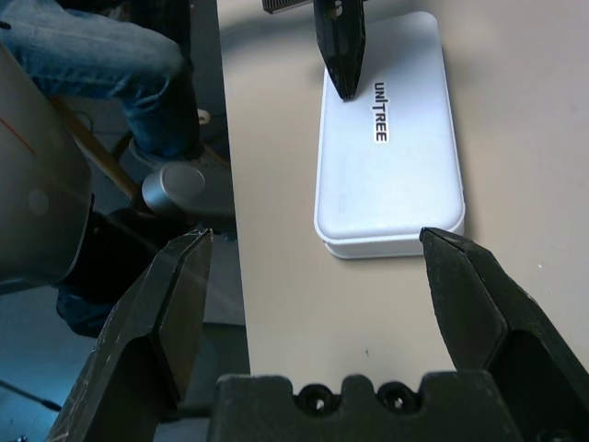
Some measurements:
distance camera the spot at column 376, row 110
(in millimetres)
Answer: 260 mm.
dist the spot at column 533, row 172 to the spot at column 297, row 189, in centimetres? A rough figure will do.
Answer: 15 cm.
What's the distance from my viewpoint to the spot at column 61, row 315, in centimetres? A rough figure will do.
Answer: 38 cm.
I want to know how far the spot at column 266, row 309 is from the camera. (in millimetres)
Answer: 234 mm.
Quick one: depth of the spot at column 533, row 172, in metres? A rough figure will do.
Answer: 0.22 m.
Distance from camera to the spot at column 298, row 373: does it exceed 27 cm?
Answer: No.
